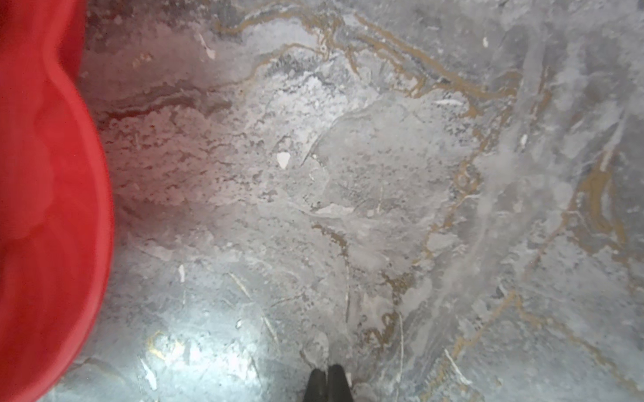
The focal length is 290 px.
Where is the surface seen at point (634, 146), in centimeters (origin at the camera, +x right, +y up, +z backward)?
(11.9, 1.9, -11.2)

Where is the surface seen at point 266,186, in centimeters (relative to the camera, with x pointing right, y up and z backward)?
(-2.2, 0.5, -11.5)

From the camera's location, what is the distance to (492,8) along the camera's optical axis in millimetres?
112

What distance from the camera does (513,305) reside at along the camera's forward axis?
11.3 centimetres

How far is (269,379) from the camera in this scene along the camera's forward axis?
0.378 feet

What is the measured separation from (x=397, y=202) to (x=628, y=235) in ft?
0.30

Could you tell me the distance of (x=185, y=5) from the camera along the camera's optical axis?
0.376ft

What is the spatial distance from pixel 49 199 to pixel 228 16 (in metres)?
0.10

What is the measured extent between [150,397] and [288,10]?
0.15 metres

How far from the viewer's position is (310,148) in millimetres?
114

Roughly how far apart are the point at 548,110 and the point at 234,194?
124 mm

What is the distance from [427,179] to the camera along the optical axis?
0.11 m

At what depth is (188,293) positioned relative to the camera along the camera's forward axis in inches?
4.55

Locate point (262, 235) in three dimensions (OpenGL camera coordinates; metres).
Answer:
(-0.024, -0.013, -0.115)

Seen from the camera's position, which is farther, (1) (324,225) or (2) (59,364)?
(1) (324,225)

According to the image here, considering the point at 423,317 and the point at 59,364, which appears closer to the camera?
the point at 59,364

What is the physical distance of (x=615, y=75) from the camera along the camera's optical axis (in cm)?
11.2

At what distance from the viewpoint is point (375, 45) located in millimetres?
113

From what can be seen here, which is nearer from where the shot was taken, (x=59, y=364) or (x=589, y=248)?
(x=59, y=364)

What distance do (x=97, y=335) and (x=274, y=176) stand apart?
0.310 feet

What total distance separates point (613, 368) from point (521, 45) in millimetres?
124
